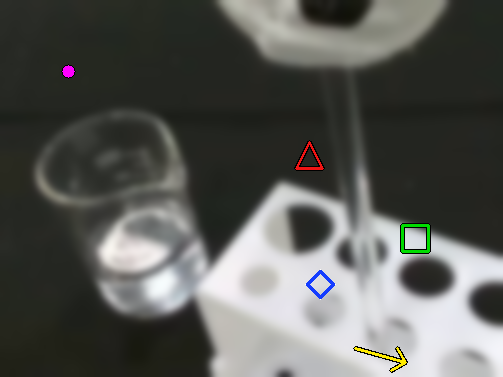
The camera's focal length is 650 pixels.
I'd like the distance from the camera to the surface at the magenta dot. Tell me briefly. 57.0 cm.
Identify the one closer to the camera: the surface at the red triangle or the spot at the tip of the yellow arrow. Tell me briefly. The spot at the tip of the yellow arrow is nearer.
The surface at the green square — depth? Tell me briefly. 27.5 cm or so.
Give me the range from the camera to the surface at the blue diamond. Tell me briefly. Looks like 26.7 cm.
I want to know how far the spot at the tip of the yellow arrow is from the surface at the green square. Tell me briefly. About 5.9 cm apart.
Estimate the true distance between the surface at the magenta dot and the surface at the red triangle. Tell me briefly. My estimate is 24.1 cm.
